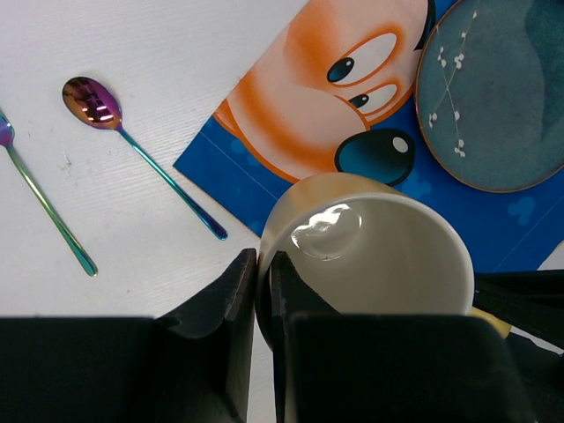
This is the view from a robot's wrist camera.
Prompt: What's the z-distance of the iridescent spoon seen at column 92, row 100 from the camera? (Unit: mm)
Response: 311

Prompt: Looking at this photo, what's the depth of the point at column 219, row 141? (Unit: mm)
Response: 350

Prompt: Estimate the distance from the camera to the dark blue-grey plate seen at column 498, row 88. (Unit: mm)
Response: 371

